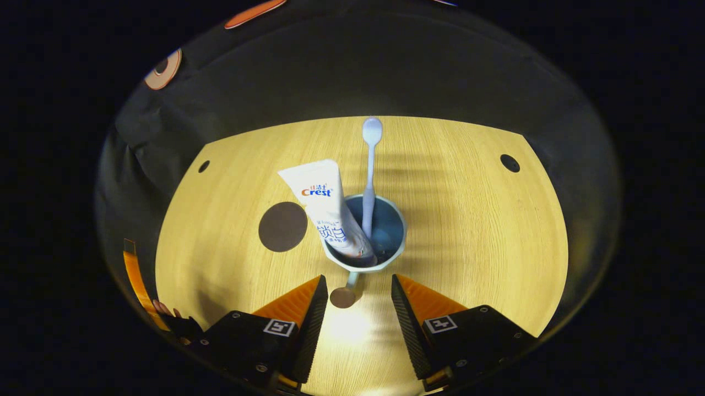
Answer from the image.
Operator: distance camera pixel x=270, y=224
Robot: about 0.246 meters
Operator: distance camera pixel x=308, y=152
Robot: about 0.311 meters
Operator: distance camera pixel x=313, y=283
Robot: about 0.129 meters
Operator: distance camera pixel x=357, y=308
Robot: about 0.180 meters
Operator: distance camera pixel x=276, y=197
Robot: about 0.269 meters
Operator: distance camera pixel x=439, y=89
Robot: about 0.250 meters
